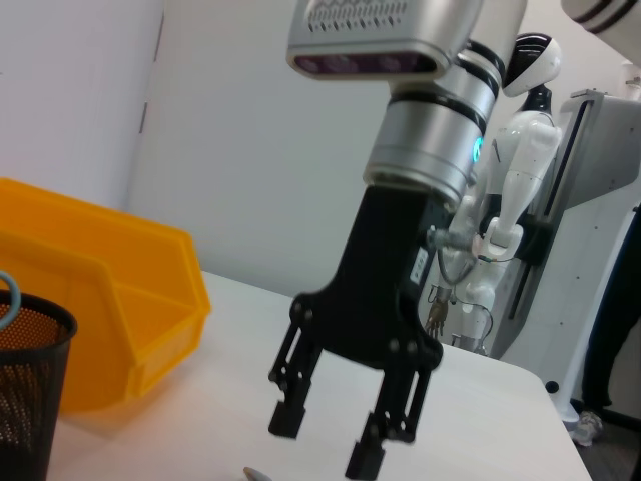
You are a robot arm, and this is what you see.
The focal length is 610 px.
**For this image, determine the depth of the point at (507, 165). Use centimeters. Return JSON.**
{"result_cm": 196.4}

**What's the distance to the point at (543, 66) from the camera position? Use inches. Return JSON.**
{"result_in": 76.4}

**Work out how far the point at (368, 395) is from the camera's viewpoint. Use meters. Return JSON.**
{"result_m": 0.597}

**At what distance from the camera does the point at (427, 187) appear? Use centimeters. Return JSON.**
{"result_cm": 32.4}

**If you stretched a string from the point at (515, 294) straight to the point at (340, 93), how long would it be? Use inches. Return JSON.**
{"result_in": 55.3}

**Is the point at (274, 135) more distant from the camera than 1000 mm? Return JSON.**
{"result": false}

